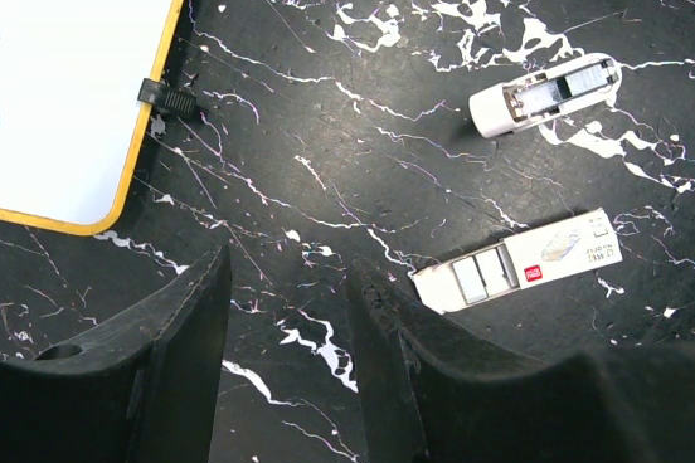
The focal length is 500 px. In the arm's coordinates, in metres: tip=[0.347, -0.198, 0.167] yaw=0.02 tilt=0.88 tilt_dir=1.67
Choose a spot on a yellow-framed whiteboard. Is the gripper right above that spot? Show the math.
Yellow-framed whiteboard: pixel (33, 4)
Going straight down, the gripper lands at: (314, 233)
Offset right in the image ~ -0.139 m
Offset up in the image ~ 0.120 m
Image right, in the arm's axes = (cos(yaw), sin(yaw)) = (cos(0.02), sin(0.02)) = (1.000, 0.020)
Image up, in the arm's axes = (-sin(yaw), cos(yaw)) = (-0.020, 1.000)
Move = offset right * image right + offset up * image up = -0.139 * (1.000, 0.020) + 0.120 * (-0.020, 1.000) = (-0.141, 0.117) m
New position = tip + move = (0.347, -0.198) + (-0.141, 0.117) = (0.206, -0.081) m
Length of the move = sqrt((-0.141)**2 + 0.117**2) = 0.183 m
Lined up (within 0.02 m)? 0.183 >= 0.02, so no
